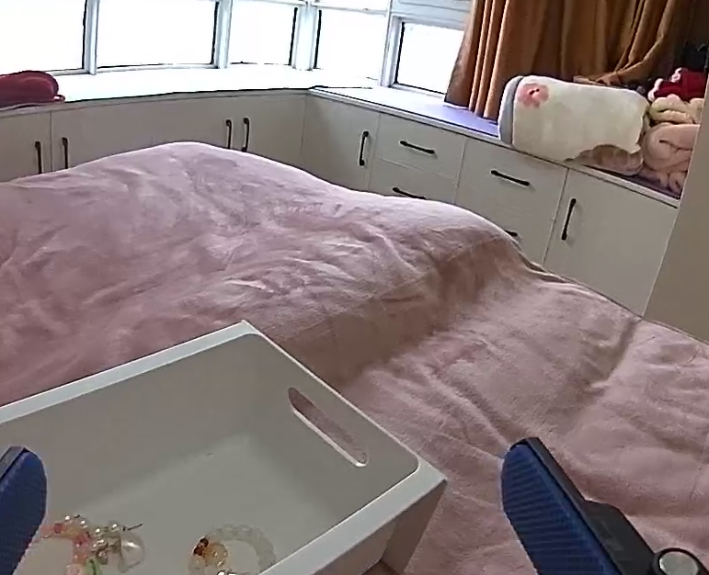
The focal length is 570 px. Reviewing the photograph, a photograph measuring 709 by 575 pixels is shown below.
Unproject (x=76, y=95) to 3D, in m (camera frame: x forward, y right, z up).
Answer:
(1.493, -0.826, 0.588)

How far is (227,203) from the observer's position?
2.978 ft

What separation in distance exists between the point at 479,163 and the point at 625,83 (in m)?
0.609

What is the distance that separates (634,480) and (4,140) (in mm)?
1565

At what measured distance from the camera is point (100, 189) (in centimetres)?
91.2

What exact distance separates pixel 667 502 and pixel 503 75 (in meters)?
1.865

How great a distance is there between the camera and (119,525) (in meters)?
0.329

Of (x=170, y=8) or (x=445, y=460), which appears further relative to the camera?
(x=170, y=8)

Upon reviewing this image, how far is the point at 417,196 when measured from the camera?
6.415 ft

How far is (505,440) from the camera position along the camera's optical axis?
484mm

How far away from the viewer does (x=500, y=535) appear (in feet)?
1.290

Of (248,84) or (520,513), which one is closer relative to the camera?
(520,513)

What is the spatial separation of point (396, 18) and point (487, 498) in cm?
250.8

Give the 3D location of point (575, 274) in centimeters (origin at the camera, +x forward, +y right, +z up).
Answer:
(165.3, 68.4, 4.0)

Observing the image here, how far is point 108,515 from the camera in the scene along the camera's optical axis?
0.339m

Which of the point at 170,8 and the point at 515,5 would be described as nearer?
the point at 515,5

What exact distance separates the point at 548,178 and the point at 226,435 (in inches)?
57.94

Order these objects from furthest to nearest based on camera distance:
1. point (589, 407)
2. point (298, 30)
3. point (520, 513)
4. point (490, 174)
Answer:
point (298, 30) → point (490, 174) → point (589, 407) → point (520, 513)

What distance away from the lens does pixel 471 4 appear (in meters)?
2.120

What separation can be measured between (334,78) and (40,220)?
2.003 meters

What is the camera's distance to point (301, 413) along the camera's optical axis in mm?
387

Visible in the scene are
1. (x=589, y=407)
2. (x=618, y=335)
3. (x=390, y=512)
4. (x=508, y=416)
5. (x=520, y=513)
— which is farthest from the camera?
(x=618, y=335)

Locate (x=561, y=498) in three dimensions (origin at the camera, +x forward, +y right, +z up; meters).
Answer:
(0.097, 0.040, -0.039)
